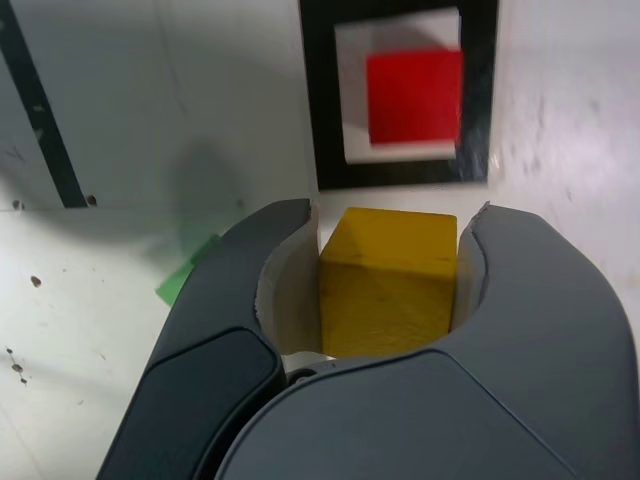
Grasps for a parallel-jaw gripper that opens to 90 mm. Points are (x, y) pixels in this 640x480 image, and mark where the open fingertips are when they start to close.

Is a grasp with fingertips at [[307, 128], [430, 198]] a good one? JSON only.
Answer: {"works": false, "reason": "slips"}

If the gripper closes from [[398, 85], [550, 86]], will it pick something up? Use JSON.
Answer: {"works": false, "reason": "finger_hits_object"}

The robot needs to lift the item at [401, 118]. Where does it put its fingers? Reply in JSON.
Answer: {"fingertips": [[347, 97], [476, 93]]}

